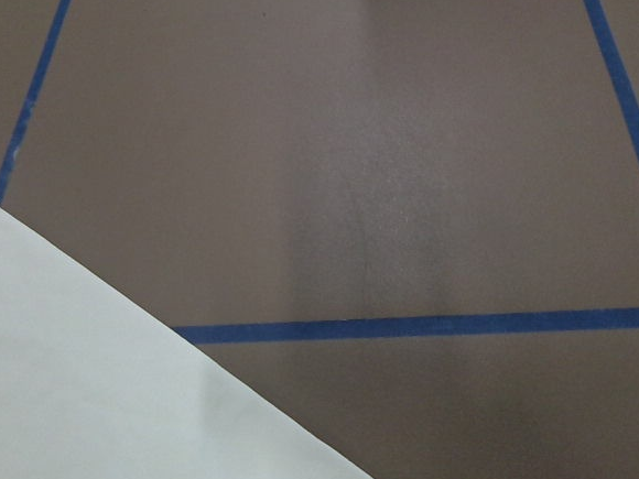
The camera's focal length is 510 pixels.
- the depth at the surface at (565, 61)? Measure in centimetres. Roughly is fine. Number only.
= 32
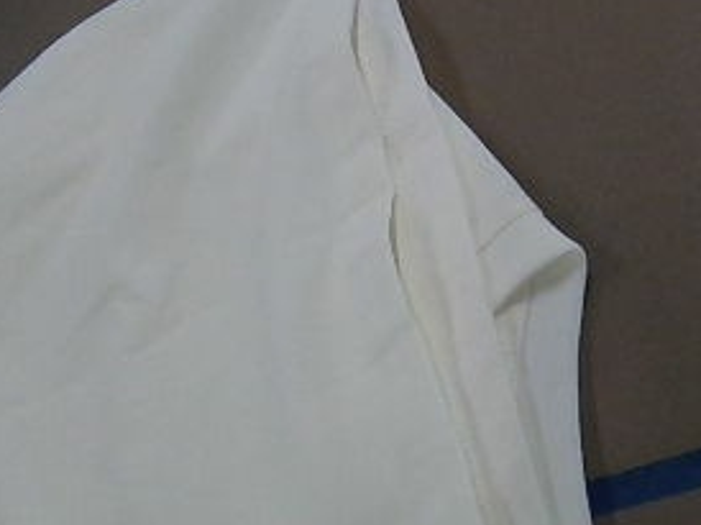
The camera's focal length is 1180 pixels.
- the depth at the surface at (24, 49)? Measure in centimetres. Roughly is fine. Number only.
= 52
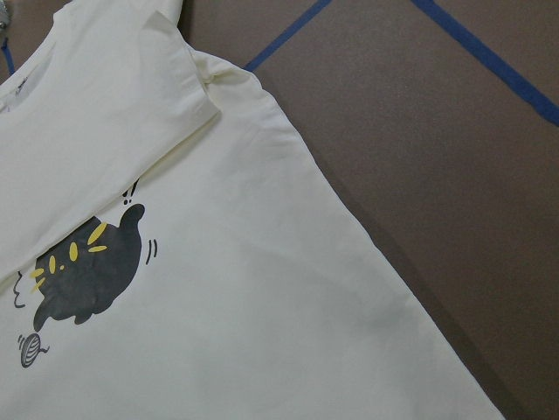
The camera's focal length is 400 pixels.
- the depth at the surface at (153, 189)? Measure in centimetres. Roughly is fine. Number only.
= 37
